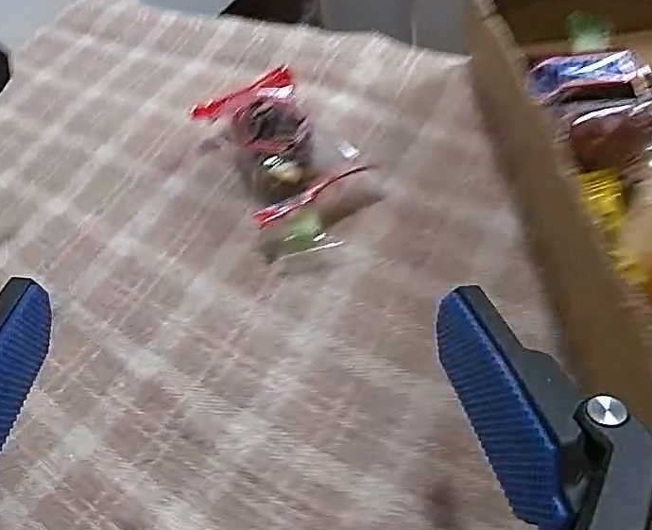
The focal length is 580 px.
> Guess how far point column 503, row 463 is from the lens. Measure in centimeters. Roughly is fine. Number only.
9
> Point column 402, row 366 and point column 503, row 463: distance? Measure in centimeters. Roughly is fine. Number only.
11
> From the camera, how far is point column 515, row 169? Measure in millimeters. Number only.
232
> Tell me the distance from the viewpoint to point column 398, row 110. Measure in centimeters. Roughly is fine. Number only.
27
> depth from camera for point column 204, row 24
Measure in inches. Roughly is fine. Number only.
13
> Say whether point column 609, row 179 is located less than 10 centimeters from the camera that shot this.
no
